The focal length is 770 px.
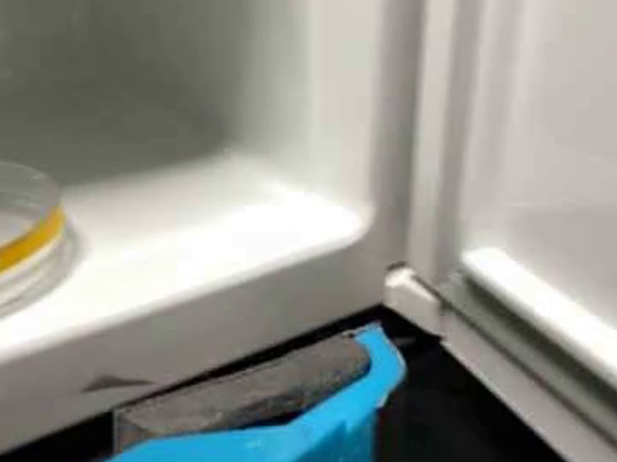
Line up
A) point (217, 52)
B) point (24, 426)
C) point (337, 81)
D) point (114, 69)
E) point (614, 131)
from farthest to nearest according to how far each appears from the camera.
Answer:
point (114, 69) > point (217, 52) > point (337, 81) > point (24, 426) > point (614, 131)

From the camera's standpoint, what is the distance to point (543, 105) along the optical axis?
196mm

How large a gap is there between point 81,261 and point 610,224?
169 millimetres

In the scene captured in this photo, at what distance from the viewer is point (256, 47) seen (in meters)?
0.32

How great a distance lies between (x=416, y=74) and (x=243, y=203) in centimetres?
8.9

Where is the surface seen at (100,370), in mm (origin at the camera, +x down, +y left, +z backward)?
(43, 64, -236)

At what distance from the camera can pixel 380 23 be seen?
24.9 centimetres

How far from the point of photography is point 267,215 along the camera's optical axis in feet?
0.97

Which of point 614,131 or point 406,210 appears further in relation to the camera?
point 406,210

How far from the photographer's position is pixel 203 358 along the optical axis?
0.26m

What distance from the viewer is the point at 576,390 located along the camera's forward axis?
20.4 centimetres

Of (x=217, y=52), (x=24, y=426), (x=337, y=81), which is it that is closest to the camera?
(x=24, y=426)

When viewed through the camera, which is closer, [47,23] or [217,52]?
[217,52]

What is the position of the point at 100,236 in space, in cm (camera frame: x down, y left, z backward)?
(0.2, 7.7, -28.3)

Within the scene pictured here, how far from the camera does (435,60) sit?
23.9 centimetres

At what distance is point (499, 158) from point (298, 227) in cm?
9.0

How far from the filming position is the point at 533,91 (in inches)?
7.84

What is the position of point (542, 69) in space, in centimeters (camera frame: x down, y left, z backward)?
(-4.0, -5.7, -19.4)

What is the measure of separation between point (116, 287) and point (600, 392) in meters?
0.15

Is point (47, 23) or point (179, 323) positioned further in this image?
point (47, 23)

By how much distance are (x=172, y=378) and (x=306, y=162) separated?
101mm

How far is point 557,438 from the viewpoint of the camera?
219 mm

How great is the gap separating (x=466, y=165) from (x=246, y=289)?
0.08 meters
